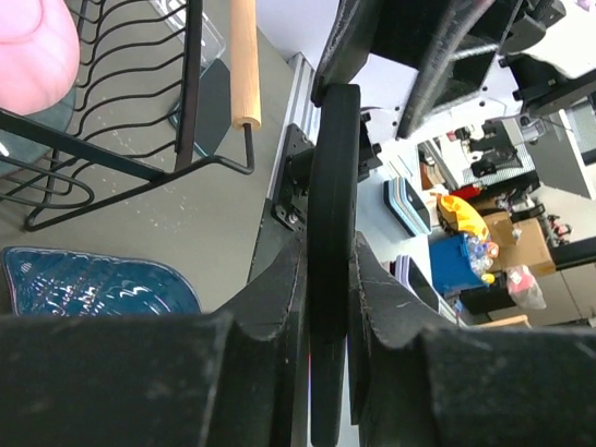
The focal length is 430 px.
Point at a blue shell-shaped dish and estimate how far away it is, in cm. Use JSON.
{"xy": [57, 282], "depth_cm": 29.1}
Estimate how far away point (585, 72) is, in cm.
46.6
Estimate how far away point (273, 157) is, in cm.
64.6
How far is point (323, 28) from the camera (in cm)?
81.5
